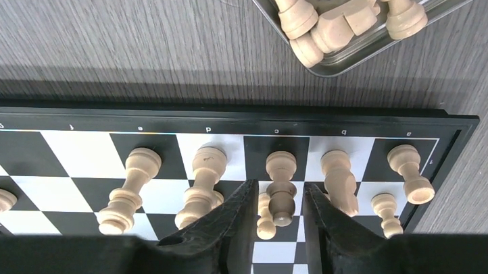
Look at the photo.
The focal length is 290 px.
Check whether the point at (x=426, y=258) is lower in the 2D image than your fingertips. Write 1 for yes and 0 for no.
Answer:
1.
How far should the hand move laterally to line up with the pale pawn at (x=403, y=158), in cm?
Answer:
Maybe 6.8 cm to the right.
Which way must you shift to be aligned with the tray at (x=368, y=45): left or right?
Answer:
Looks like right.
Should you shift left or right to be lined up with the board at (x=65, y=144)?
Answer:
Pretty sure it's left.
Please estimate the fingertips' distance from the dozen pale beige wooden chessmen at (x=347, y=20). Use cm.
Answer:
Around 8.2 cm to the dozen pale beige wooden chessmen at (x=347, y=20).
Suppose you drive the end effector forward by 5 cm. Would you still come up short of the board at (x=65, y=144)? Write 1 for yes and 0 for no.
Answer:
0
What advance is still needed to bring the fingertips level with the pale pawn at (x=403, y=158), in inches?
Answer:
It's 0.7 in.
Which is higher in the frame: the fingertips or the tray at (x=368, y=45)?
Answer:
In the frame, the tray at (x=368, y=45) appears higher than the fingertips.
